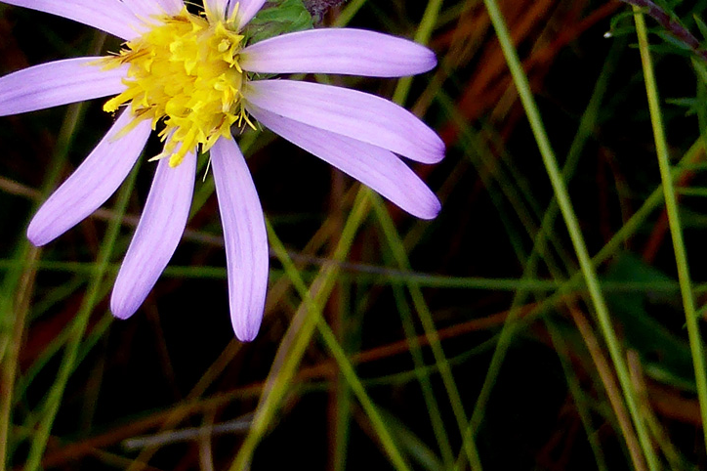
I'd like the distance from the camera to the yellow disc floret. The yellow disc floret appears at a camera distance of 0.091 metres.
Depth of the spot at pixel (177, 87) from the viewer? Seen from the camera, the spot at pixel (177, 87) lies at a depth of 0.091 metres.
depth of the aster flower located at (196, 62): The aster flower located at (196, 62) sits 0.090 metres from the camera.
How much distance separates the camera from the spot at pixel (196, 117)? The image puts the spot at pixel (196, 117) at a depth of 0.091 metres.
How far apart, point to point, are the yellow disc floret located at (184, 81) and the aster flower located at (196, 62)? The vector from the yellow disc floret located at (184, 81) to the aster flower located at (196, 62) has a length of 0.002 metres.
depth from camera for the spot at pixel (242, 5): The range from the camera to the spot at pixel (242, 5) is 0.091 metres.
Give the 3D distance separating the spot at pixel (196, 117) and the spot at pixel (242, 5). Between the spot at pixel (196, 117) and the spot at pixel (242, 5), the distance is 0.009 metres.
